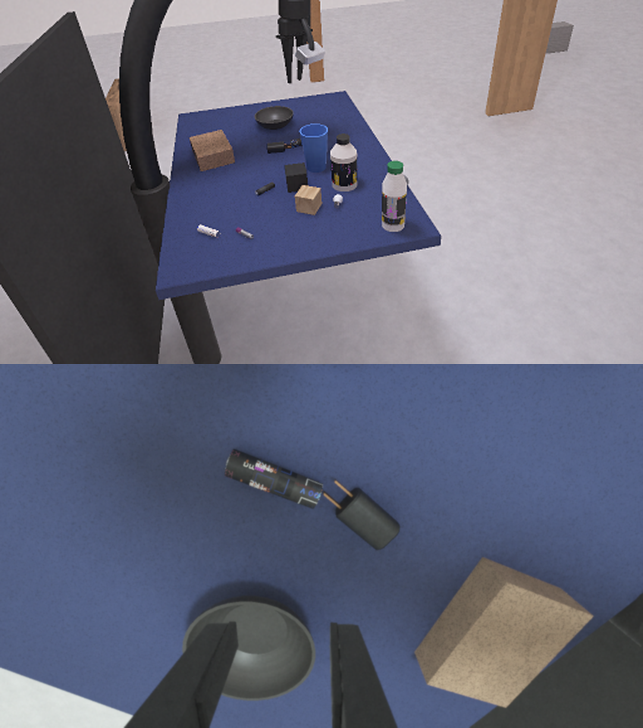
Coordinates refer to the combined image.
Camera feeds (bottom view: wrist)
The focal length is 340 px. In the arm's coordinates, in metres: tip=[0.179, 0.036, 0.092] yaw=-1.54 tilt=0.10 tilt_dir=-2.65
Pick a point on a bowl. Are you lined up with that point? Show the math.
Bowl: at (262, 648)
Going straight down, the gripper lands at: (298, 465)
Offset right in the picture: about -0.041 m
Offset up in the picture: about -0.180 m
Picture right, in the arm's axes = (cos(yaw), sin(yaw)) = (cos(-1.54), sin(-1.54)) = (0.031, -1.000)
Picture up, in the arm's axes = (-sin(yaw), cos(yaw)) = (1.000, 0.031)
Move = offset right * picture right + offset up * picture up = -0.041 * (0.031, -1.000) + (-0.180) * (1.000, 0.031) = (-0.181, 0.035) m
Target = tip + move = (0.179, 0.036) + (-0.181, 0.035) = (-0.002, 0.071) m
Length of the move = sqrt((-0.181)^2 + 0.035^2) = 0.184 m
Lined up (within 0.02 m)? 0.184 >= 0.02, so no
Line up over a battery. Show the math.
Battery: at (273, 478)
Going straight down, the gripper lands at: (298, 465)
Offset right in the picture: about -0.018 m
Offset up in the picture: about -0.004 m
Picture right, in the arm's axes = (cos(yaw), sin(yaw)) = (cos(-1.54), sin(-1.54)) = (0.031, -1.000)
Picture up, in the arm's axes = (-sin(yaw), cos(yaw)) = (1.000, 0.031)
Move = offset right * picture right + offset up * picture up = -0.018 * (0.031, -1.000) + (-0.004) * (1.000, 0.031) = (-0.005, 0.018) m
Target = tip + move = (0.179, 0.036) + (-0.005, 0.018) = (0.174, 0.054) m
Length of the move = sqrt((-0.005)^2 + 0.018^2) = 0.019 m
Lined up to begin with (within 0.02 m)? 0.019 < 0.02, so yes
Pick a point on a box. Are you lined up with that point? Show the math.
Box: at (498, 634)
Going straight down, the gripper lands at: (298, 465)
Offset right in the picture: about 0.168 m
Offset up in the picture: about -0.135 m
Picture right, in the arm's axes = (cos(yaw), sin(yaw)) = (cos(-1.54), sin(-1.54)) = (0.031, -1.000)
Picture up, in the arm's axes = (-sin(yaw), cos(yaw)) = (1.000, 0.031)
Move = offset right * picture right + offset up * picture up = 0.168 * (0.031, -1.000) + (-0.135) * (1.000, 0.031) = (-0.130, -0.172) m
Target = tip + move = (0.179, 0.036) + (-0.130, -0.172) = (0.049, -0.136) m
Length of the move = sqrt((-0.130)^2 + (-0.172)^2) = 0.216 m
Lined up (within 0.02 m)? 0.216 >= 0.02, so no
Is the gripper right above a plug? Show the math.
Plug: at (366, 517)
Going straight down, the gripper lands at: (298, 465)
Offset right in the picture: about 0.051 m
Offset up in the picture: about -0.034 m
Picture right, in the arm's axes = (cos(yaw), sin(yaw)) = (cos(-1.54), sin(-1.54)) = (0.031, -1.000)
Picture up, in the arm's axes = (-sin(yaw), cos(yaw)) = (1.000, 0.031)
Move = offset right * picture right + offset up * picture up = 0.051 * (0.031, -1.000) + (-0.034) * (1.000, 0.031) = (-0.032, -0.052) m
Target = tip + move = (0.179, 0.036) + (-0.032, -0.052) = (0.147, -0.016) m
Length of the move = sqrt((-0.032)^2 + (-0.052)^2) = 0.061 m
Lined up (within 0.02 m)? 0.061 >= 0.02, so no
